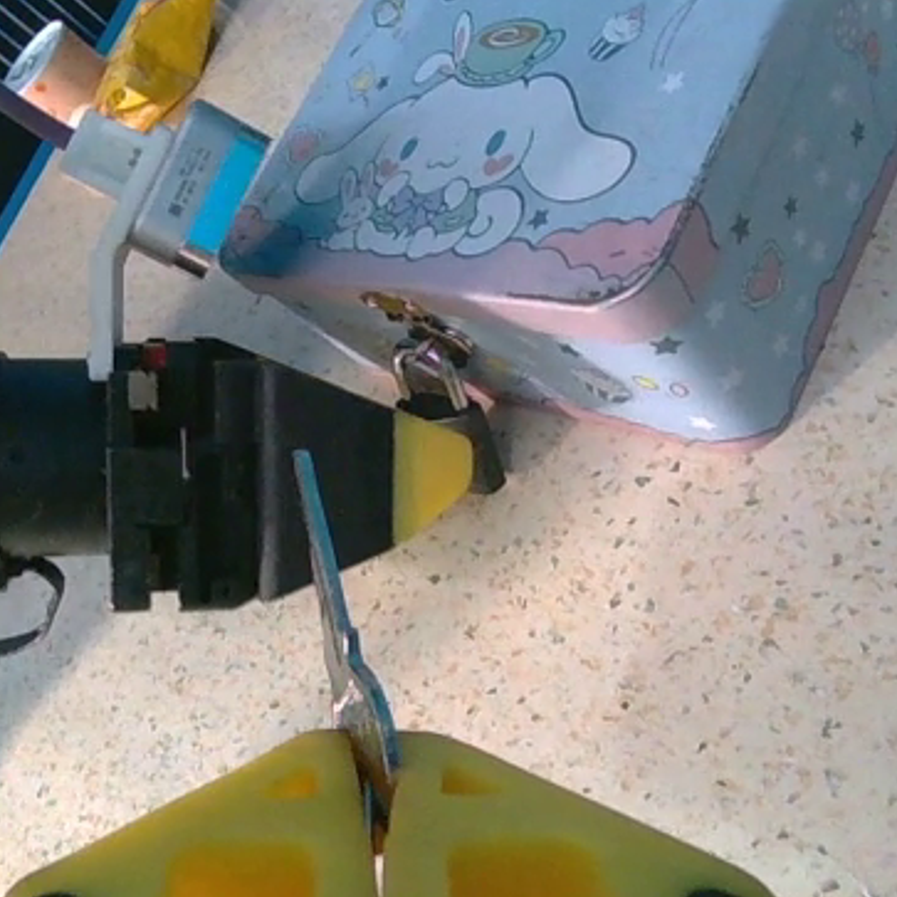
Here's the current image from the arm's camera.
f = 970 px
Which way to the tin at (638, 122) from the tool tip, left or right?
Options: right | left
right
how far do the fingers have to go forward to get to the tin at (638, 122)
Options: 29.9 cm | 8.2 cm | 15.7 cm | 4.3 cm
15.7 cm
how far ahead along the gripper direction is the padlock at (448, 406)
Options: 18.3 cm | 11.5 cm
18.3 cm
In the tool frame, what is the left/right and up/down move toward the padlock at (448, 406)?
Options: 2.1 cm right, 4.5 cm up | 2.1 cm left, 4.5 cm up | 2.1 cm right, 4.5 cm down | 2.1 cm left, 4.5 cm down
2.1 cm right, 4.5 cm down
